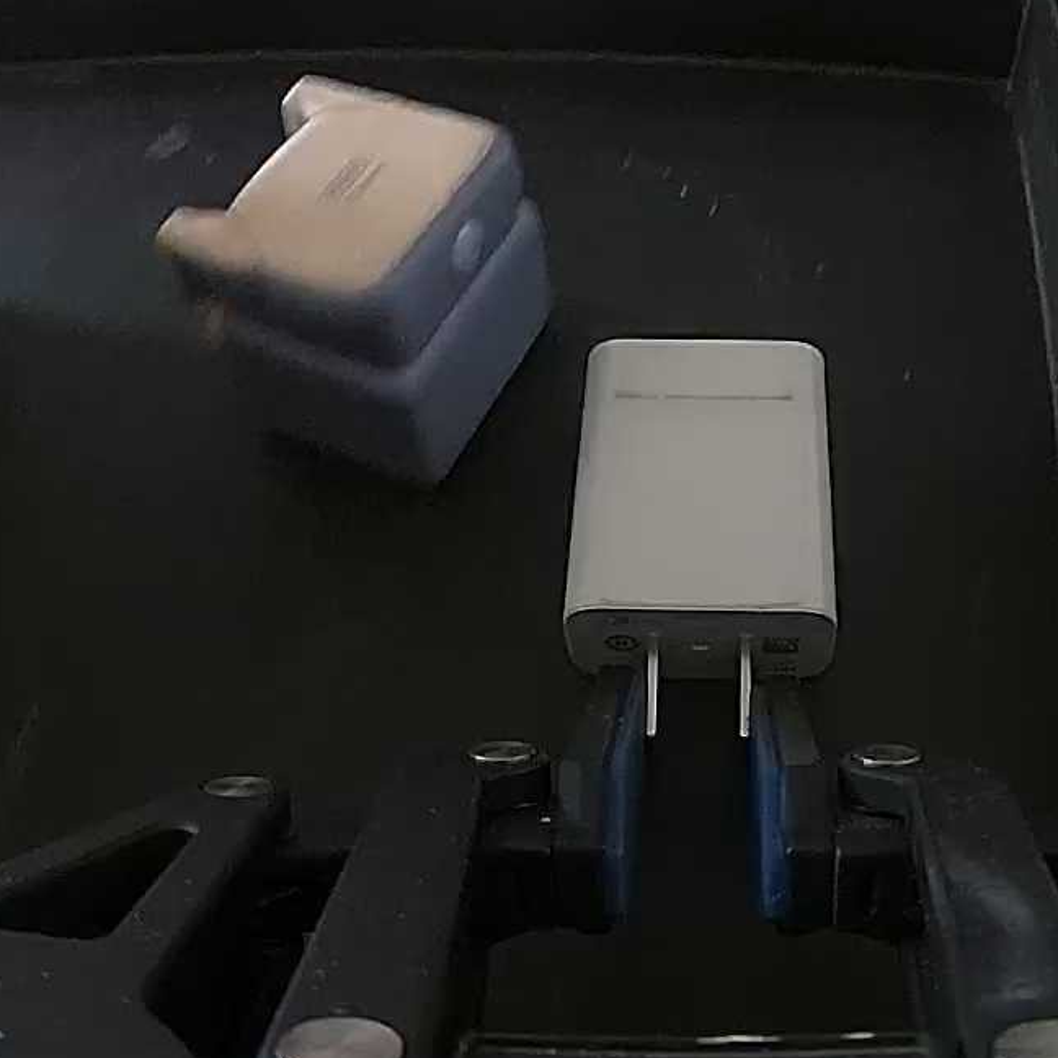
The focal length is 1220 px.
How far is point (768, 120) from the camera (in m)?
0.229
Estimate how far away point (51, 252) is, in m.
0.209
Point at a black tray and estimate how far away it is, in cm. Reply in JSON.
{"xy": [36, 595], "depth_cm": 16.0}
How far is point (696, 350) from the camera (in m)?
0.143
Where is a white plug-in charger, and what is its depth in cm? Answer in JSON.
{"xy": [699, 536], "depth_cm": 12.7}
